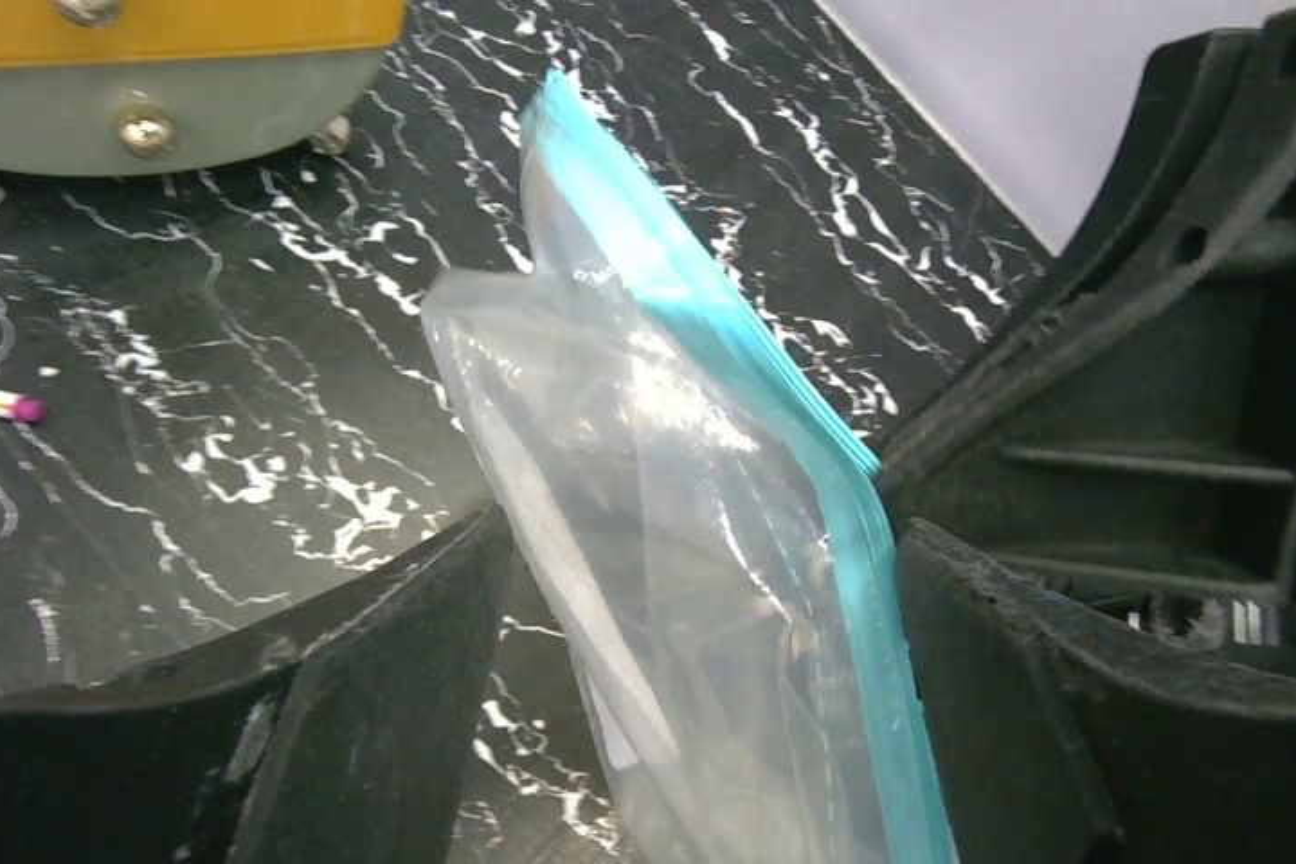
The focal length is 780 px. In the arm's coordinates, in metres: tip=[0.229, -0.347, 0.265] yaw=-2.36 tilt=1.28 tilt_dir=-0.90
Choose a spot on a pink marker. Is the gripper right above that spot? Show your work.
Pink marker: pixel (15, 409)
Where the gripper would land: (521, 666)
Offset right in the image ≈ -0.225 m
Offset up in the image ≈ 0.095 m
Image right, in the arm's axes = (cos(yaw), sin(yaw)) = (cos(-2.36), sin(-2.36)) = (-0.710, -0.704)
Image up, in the arm's axes = (-sin(yaw), cos(yaw)) = (0.704, -0.710)
Move = offset right × image right + offset up × image up = -0.225 × (-0.710, -0.704) + 0.095 × (0.704, -0.710) = (0.227, 0.091) m
Target = tip + move = (0.229, -0.347) + (0.227, 0.091) = (0.456, -0.256) m
Distance to move = √(0.227² + 0.091²) = 0.245 m
Lined up (within 0.02 m)? 0.245 ≥ 0.02, so no
